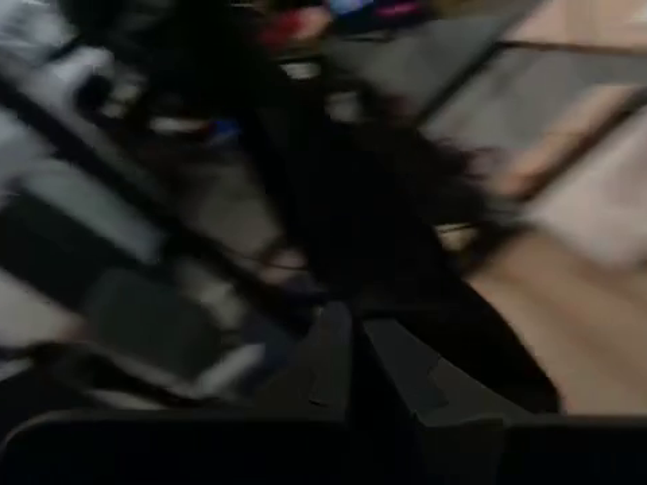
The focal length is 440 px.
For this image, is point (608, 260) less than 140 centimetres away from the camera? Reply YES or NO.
YES
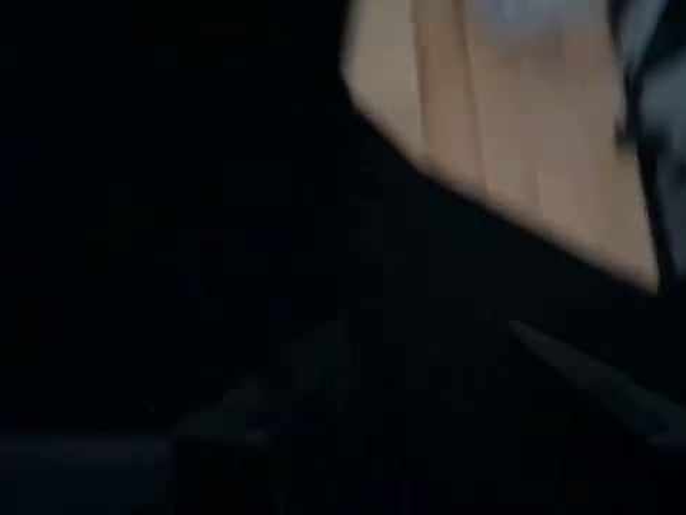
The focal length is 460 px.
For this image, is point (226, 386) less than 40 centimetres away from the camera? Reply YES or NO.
YES
